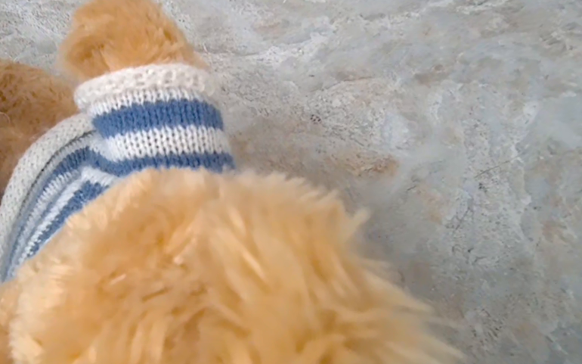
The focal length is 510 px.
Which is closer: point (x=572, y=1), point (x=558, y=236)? Point (x=558, y=236).
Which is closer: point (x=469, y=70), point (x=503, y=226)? Point (x=503, y=226).
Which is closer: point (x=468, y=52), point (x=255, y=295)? Point (x=255, y=295).
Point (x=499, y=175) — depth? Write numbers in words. Thirty centimetres.
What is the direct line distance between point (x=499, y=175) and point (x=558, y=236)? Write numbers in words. Four centimetres.
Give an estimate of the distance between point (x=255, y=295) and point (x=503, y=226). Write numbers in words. Twenty-three centimetres.
